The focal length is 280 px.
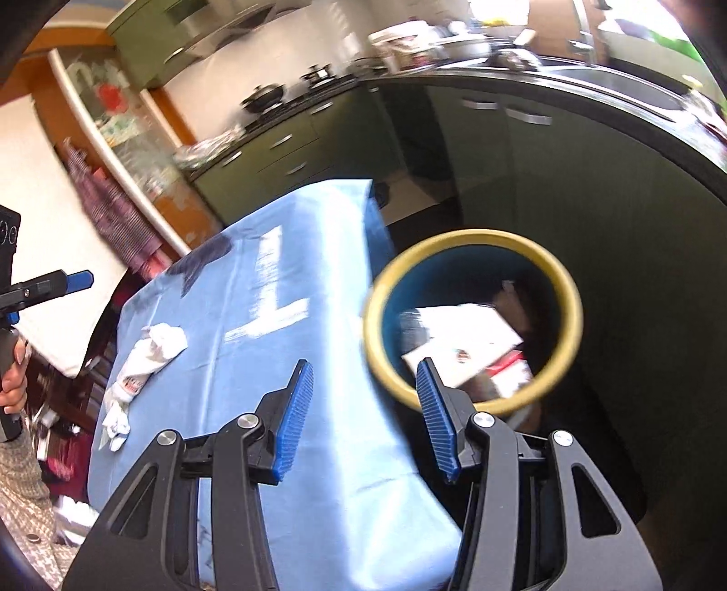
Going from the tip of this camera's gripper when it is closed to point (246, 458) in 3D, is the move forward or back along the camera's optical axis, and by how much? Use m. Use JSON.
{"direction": "back", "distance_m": 0.065}

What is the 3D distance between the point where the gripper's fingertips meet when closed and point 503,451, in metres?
0.079

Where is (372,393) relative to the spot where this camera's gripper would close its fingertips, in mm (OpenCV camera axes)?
(10, 50, 119)

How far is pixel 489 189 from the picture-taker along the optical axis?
0.765 meters

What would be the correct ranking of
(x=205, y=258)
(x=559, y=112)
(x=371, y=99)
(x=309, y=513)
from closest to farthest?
1. (x=309, y=513)
2. (x=559, y=112)
3. (x=205, y=258)
4. (x=371, y=99)

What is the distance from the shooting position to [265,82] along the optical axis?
1577 millimetres

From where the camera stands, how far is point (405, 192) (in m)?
1.729

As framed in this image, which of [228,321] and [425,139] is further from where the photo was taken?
[425,139]

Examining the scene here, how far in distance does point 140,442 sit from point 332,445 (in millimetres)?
316

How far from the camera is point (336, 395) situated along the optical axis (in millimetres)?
214

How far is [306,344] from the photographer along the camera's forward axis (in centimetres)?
25.7

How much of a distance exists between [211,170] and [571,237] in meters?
1.908

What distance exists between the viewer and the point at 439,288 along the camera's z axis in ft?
1.207

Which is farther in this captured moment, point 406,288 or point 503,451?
point 406,288

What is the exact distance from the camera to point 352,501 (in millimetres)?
157

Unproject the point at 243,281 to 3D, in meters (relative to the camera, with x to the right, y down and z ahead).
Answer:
(-0.169, -0.026, 0.380)

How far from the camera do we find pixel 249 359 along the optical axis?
0.903 ft

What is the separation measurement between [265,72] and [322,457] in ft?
7.818

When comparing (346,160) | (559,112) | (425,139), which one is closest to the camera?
(559,112)

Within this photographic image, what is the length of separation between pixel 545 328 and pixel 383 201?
5.432 feet

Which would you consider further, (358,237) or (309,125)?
(309,125)

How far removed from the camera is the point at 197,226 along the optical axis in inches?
58.30

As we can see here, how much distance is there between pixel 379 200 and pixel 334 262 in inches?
62.18

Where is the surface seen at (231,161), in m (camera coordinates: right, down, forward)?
(-0.834, -0.892, 1.510)

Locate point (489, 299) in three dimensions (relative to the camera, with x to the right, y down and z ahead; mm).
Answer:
(150, 0, 305)

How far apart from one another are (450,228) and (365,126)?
35.44 inches

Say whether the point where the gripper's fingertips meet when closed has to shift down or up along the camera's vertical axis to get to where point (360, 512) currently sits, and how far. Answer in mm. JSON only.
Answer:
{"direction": "down", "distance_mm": 111}
